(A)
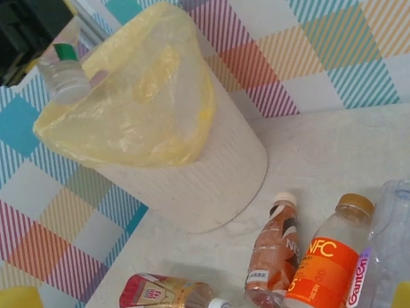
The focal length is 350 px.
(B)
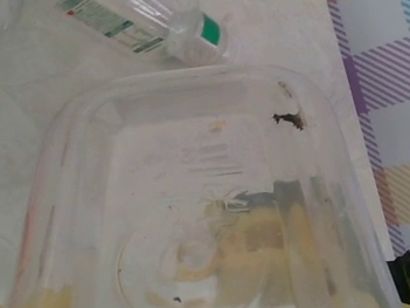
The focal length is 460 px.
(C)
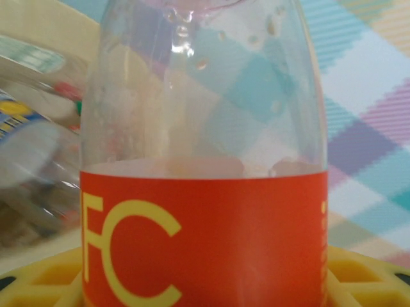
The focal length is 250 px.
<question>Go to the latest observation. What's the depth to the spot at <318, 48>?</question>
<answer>Roughly 307 millimetres.</answer>
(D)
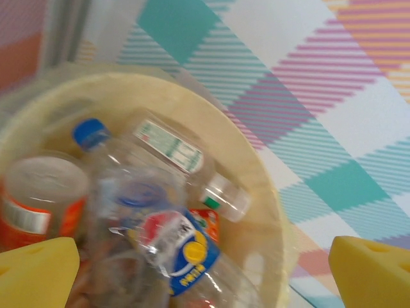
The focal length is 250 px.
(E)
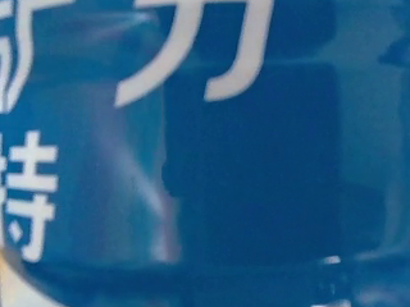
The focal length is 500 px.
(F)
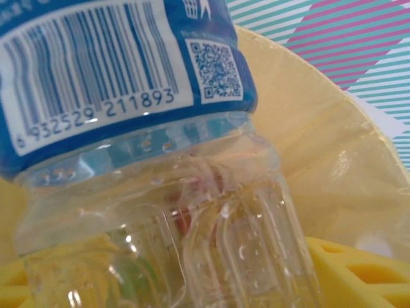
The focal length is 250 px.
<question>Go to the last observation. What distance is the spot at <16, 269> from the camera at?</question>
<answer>Roughly 65 millimetres.</answer>
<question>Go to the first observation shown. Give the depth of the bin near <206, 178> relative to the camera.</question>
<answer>I'd say 510 millimetres.</answer>
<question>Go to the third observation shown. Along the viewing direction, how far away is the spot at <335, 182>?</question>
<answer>About 448 millimetres from the camera.</answer>
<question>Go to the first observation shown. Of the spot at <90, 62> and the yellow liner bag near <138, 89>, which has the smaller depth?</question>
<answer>That's the yellow liner bag near <138, 89>.</answer>
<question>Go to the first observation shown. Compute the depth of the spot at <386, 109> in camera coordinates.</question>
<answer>I'd estimate 516 millimetres.</answer>
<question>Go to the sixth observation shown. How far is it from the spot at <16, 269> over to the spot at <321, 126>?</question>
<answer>I get 212 millimetres.</answer>
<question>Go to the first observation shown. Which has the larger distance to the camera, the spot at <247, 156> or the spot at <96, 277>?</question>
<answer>The spot at <96, 277>, by depth.</answer>
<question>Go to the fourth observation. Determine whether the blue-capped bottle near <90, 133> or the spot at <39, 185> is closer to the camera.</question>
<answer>The spot at <39, 185> is the nearer one.</answer>
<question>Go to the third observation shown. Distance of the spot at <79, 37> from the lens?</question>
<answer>The depth is 266 millimetres.</answer>
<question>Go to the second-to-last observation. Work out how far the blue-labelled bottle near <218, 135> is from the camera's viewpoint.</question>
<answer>It's about 51 millimetres away.</answer>
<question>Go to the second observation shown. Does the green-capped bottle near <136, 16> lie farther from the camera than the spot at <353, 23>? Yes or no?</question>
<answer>no</answer>
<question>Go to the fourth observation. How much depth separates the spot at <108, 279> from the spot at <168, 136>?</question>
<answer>by 69 millimetres</answer>
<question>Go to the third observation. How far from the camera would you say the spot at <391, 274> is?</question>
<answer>Maybe 64 millimetres.</answer>
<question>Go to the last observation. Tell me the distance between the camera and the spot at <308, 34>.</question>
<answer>I'd estimate 257 millimetres.</answer>
